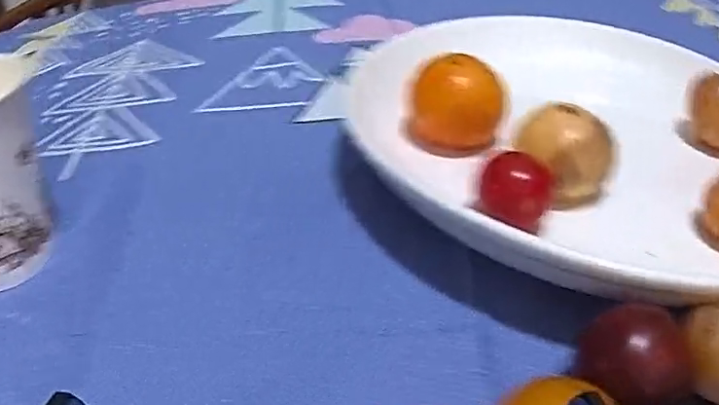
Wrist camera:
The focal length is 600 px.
**Camera-wise, the white plate or the orange located at (455,93), which is closer?**
the white plate

**Let's figure out how wide the orange located at (455,93) is.**
4.2 cm

